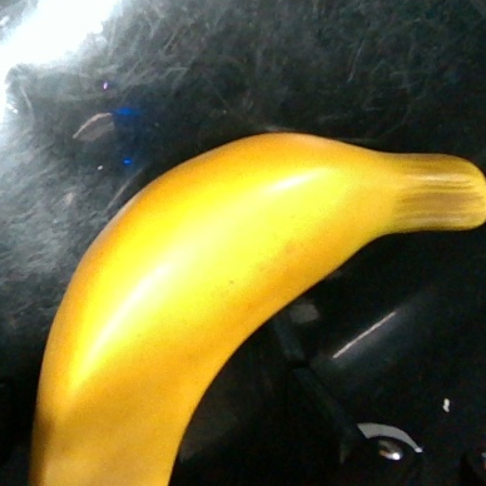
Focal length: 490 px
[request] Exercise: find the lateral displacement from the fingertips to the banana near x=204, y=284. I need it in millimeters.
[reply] right 15
